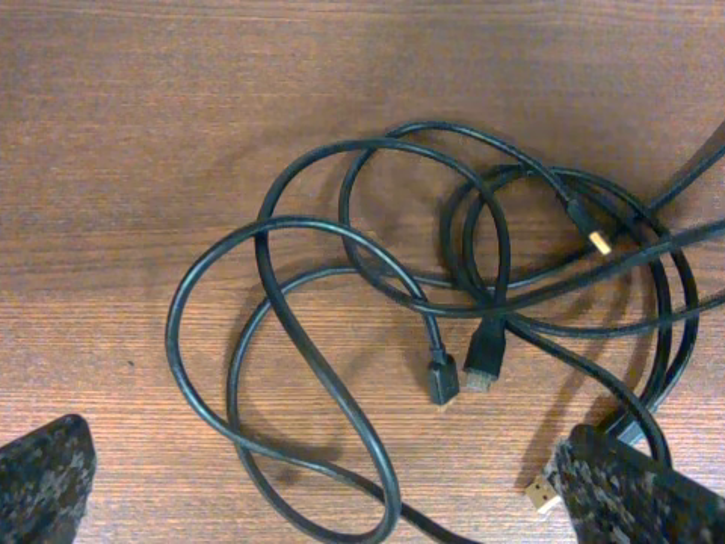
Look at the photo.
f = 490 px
The depth at the spot at pixel column 565, row 224 is 10.9 in.
The z-distance from the camera to the spot at pixel column 438, row 408 is 9.6 in.
The spot at pixel column 641, row 145 sits 11.5 in from the camera.
